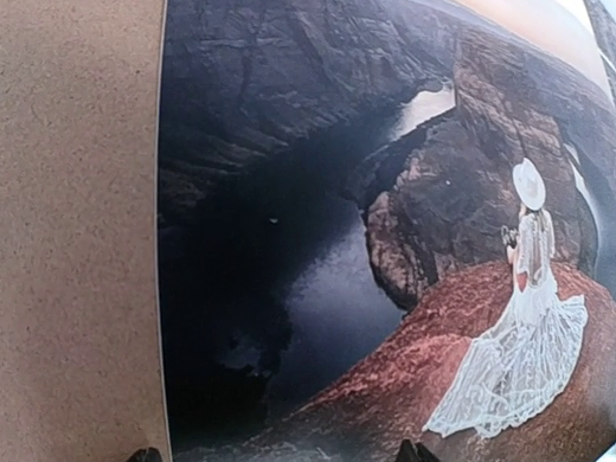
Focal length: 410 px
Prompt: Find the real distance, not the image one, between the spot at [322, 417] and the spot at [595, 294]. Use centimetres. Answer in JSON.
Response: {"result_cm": 17.6}

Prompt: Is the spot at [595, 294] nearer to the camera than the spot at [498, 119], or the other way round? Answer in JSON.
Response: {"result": "spot at [498, 119]"}

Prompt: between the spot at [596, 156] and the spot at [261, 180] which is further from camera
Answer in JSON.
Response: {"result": "spot at [596, 156]"}

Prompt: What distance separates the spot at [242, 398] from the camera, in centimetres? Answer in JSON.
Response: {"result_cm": 10.1}

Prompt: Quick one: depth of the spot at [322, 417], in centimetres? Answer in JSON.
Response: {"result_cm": 11.1}

